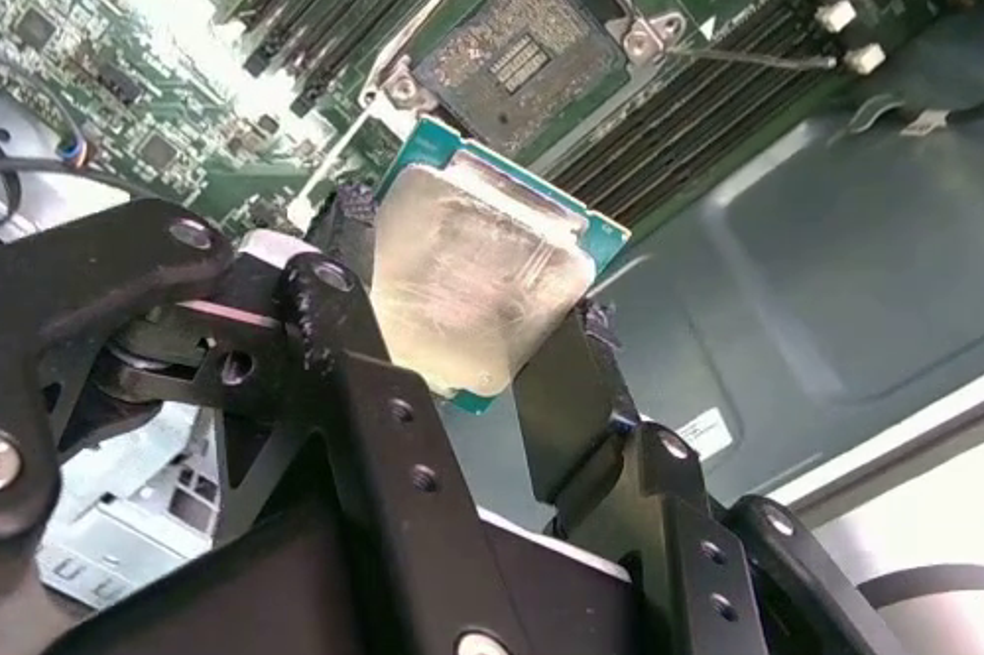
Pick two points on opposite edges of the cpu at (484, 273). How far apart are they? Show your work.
True size ≈ 4.4 cm
Edges: (380, 185), (551, 330)
Size in pixels = √((551 − 380)² + (330 − 185)²) = 224 px
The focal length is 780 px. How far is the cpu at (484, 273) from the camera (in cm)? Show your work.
Distance = focal length × true size ÷ size in pixels = 780 × 4.4 ÷ 224 = 15.3 cm
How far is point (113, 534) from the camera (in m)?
0.310
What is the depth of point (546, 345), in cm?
15.4
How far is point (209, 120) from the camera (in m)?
0.295
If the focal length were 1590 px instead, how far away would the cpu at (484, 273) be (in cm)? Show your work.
Distance = focal length × true size ÷ size in pixels = 1590 × 4.4 ÷ 224 = 31.2 cm
